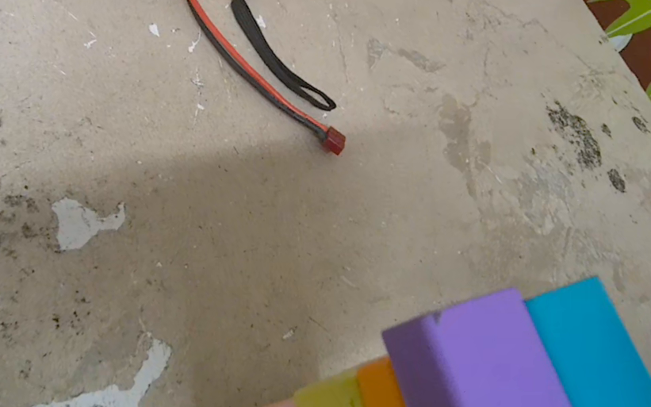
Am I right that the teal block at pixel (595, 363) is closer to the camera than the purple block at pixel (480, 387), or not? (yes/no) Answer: no
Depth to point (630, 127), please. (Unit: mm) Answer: 511mm
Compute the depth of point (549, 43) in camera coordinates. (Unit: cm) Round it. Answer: 50cm
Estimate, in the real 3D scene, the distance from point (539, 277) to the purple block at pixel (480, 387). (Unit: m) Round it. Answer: 0.27m
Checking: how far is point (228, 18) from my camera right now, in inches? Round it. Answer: 12in
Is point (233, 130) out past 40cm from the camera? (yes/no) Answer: no
